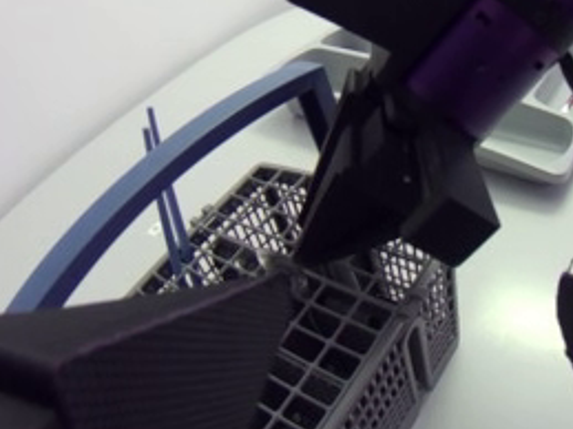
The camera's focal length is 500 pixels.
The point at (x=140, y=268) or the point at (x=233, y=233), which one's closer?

It looks like the point at (x=233, y=233) is nearer.

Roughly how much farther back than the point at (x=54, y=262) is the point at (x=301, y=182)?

Close to 14.7 cm.

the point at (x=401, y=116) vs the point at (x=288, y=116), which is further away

The point at (x=288, y=116) is the farther one.

